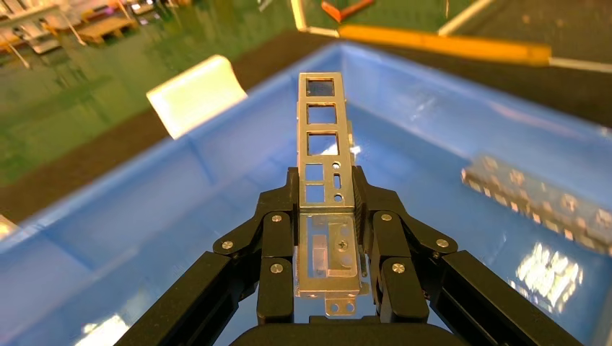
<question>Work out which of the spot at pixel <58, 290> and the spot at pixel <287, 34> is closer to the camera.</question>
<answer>The spot at pixel <58, 290> is closer to the camera.</answer>
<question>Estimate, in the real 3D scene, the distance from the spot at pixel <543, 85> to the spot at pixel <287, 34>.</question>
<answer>481 mm or so.</answer>
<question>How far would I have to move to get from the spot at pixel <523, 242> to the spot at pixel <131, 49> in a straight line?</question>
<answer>About 4126 mm, straight-line.</answer>
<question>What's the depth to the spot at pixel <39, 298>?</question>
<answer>Depth: 246 mm.</answer>
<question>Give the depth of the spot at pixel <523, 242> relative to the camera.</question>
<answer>Around 243 mm.</answer>
